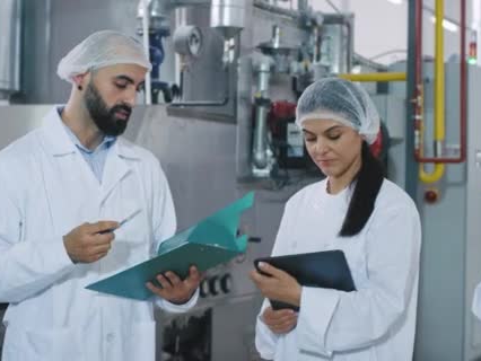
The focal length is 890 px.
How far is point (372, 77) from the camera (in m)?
4.051
